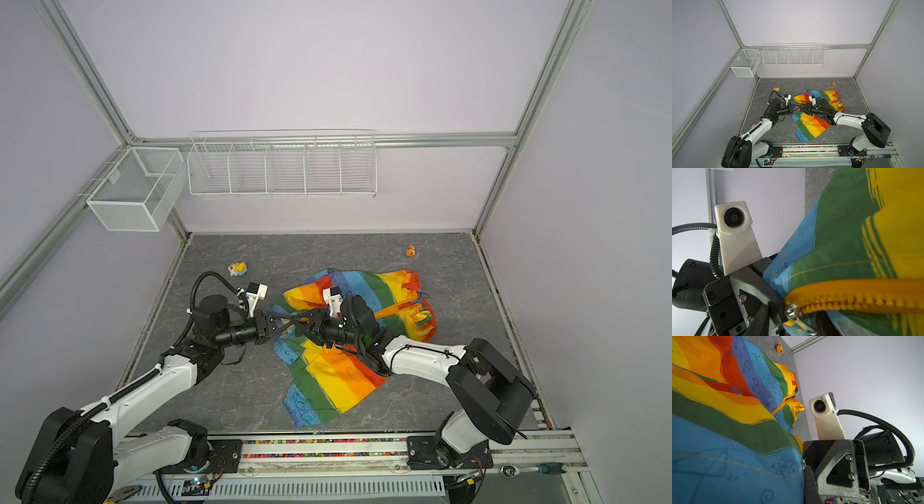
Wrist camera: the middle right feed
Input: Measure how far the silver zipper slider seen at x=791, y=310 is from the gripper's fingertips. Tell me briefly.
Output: The silver zipper slider seen at x=791, y=310 lies roughly 1.4 centimeters from the fingertips.
